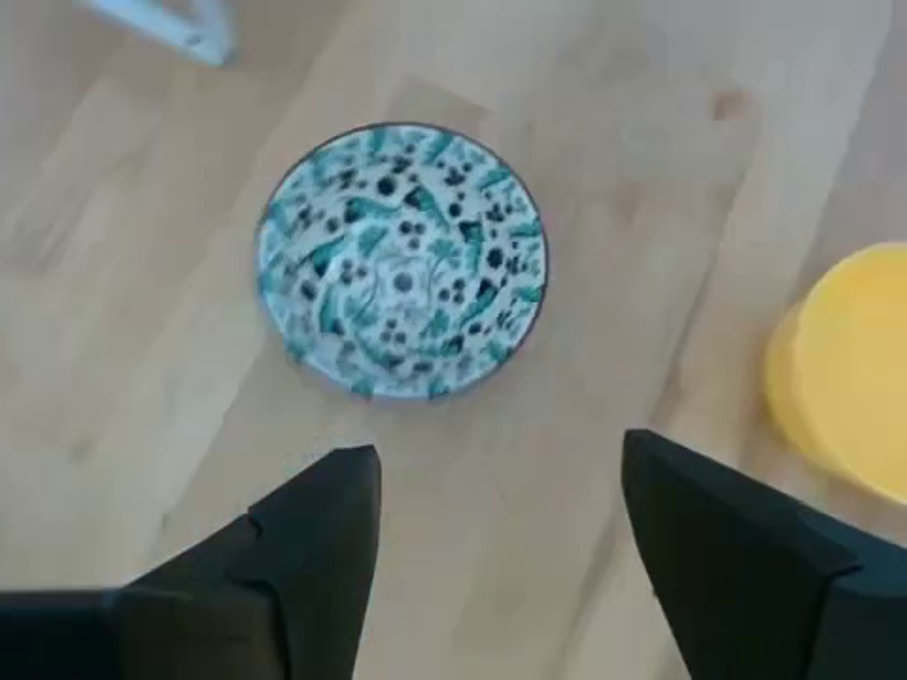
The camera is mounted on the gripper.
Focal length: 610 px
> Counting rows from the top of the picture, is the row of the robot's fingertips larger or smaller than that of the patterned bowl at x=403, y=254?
Larger.
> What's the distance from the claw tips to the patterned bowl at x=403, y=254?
19.9 cm.
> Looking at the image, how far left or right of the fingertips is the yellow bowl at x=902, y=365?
22.6 cm to the right.
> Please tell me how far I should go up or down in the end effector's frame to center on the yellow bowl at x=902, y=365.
6.0 cm down.
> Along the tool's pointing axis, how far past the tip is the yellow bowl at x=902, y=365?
19.3 cm.
